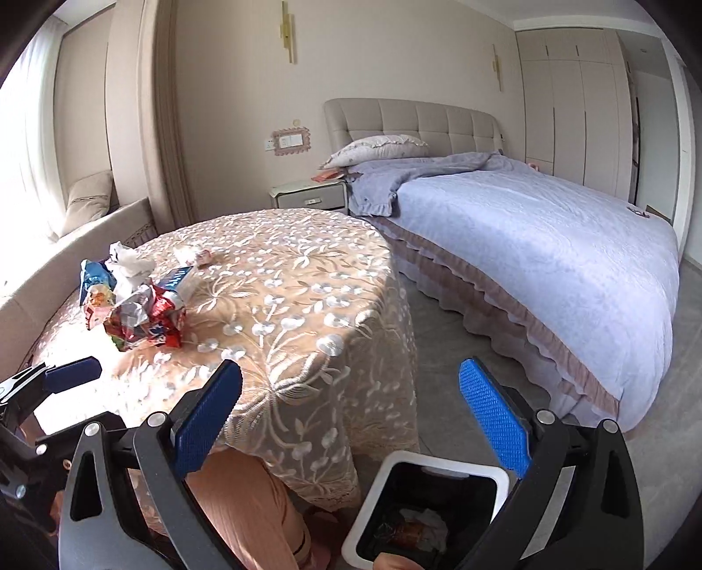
[request] The bin seen at (x=438, y=473) or the point at (x=369, y=219): which one is nearer the camera?
[reply] bin seen at (x=438, y=473)
[request] Camera-wise, the point at (x=201, y=147) or the point at (x=497, y=297), which is closer?
[reply] point at (x=497, y=297)
[request] Compared with the point at (x=489, y=270), is the point at (x=481, y=107) farther from the camera?
[reply] Yes.
[request] dist the bin seen at (x=438, y=473) to the point at (x=432, y=401) in inches? Digits only.
[reply] 17
[request] Which is further into the scene, the point at (x=182, y=161) or the point at (x=432, y=401)?
[reply] point at (x=182, y=161)
